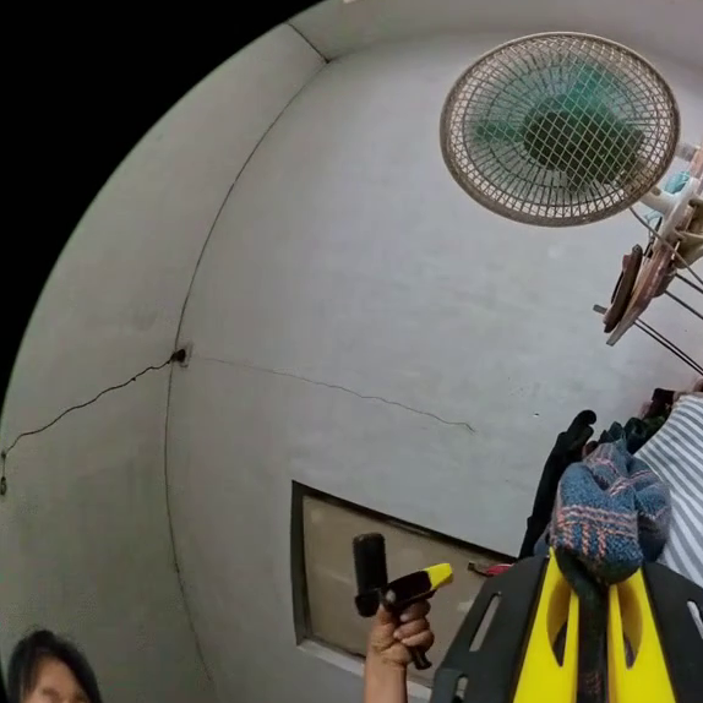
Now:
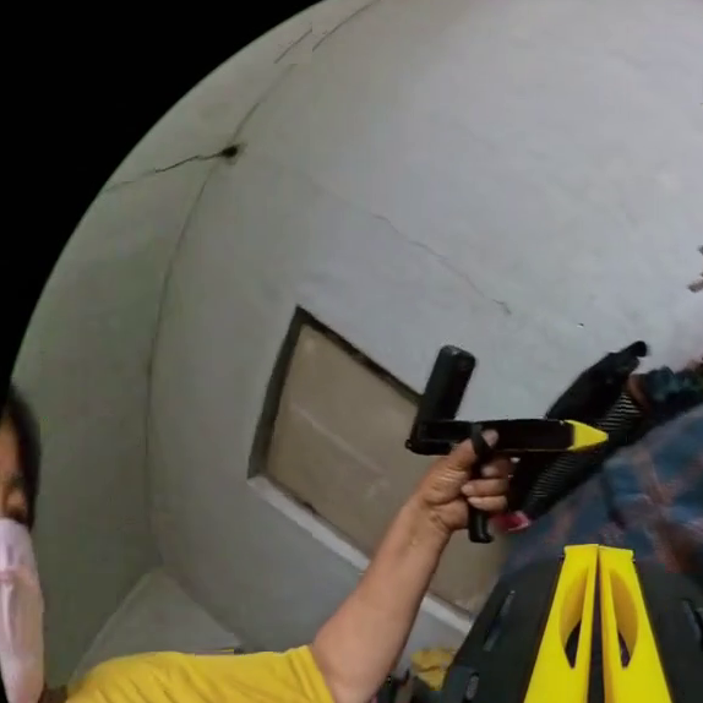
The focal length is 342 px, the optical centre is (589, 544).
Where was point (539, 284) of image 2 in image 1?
[487, 395]
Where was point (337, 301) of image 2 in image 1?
[326, 469]
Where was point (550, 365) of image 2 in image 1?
[526, 461]
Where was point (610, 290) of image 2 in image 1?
[549, 374]
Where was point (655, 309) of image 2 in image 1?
[594, 372]
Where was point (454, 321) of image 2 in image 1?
[431, 453]
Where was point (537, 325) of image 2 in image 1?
[500, 430]
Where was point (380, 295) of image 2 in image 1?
[360, 453]
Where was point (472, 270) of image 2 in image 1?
[427, 404]
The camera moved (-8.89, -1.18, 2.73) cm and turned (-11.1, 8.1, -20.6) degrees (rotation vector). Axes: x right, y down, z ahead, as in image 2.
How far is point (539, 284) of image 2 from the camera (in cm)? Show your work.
In image 1: (487, 395)
Lens distortion: too large to triangulate
Depth ≈ 82.5 cm
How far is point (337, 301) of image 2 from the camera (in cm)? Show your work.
In image 1: (326, 469)
Lens distortion: too large to triangulate
Depth ≈ 77.7 cm
